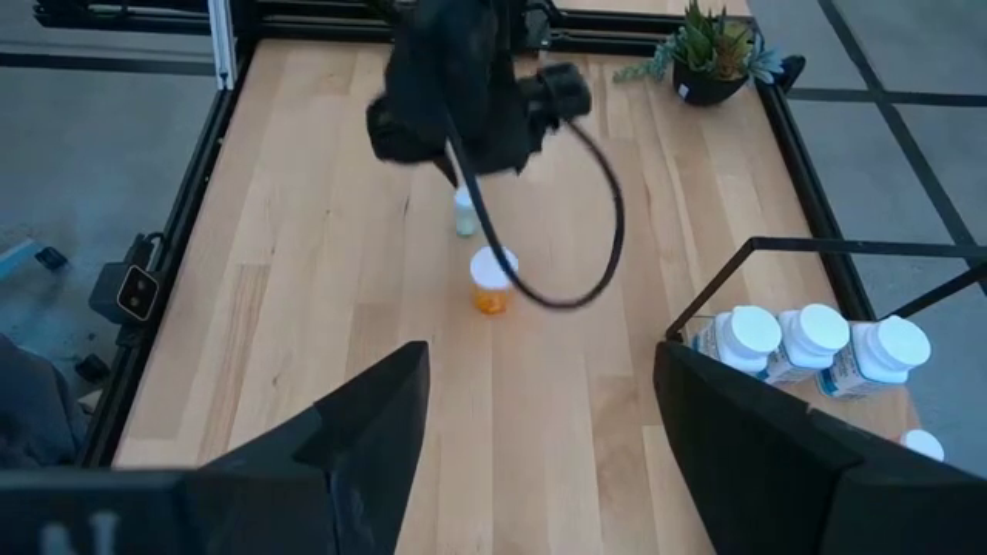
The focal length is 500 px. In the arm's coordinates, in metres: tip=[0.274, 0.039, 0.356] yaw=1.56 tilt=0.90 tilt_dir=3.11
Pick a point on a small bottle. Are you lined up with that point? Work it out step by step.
Small bottle: at (889, 347)
Where the gripper would land if it went straight down: (487, 518)
Error right in the picture ≈ 0.307 m
Error up in the picture ≈ 0.110 m
Picture right, in the arm's axes = (cos(yaw), sin(yaw)) = (cos(1.56), sin(1.56)) = (0.011, 1.000)
Picture up, in the arm's axes = (-sin(yaw), cos(yaw)) = (-1.000, 0.011)
Move = error right · picture right + error up · picture up = 0.307 · (0.011, 1.000) + 0.110 · (-1.000, 0.011) = (-0.107, 0.308) m
New position = tip + move = (0.274, 0.039) + (-0.107, 0.308) = (0.167, 0.347) m
Length of the move = √((-0.107)² + 0.308²) = 0.326 m
Lined up (within 0.02 m)? 0.326 ≥ 0.02, so no
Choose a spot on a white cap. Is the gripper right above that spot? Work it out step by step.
White cap: at (919, 438)
Where the gripper would land if it went straight down: (487, 518)
Error right in the picture ≈ 0.321 m
Error up in the picture ≈ 0.046 m
Picture right, in the arm's axes = (cos(yaw), sin(yaw)) = (cos(1.56), sin(1.56)) = (0.011, 1.000)
Picture up, in the arm's axes = (-sin(yaw), cos(yaw)) = (-1.000, 0.011)
Move = error right · picture right + error up · picture up = 0.321 · (0.011, 1.000) + 0.046 · (-1.000, 0.011) = (-0.042, 0.322) m
New position = tip + move = (0.274, 0.039) + (-0.042, 0.322) = (0.232, 0.361) m
Length of the move = √((-0.042)² + 0.322²) = 0.325 m
Lined up (within 0.02 m)? 0.325 ≥ 0.02, so no
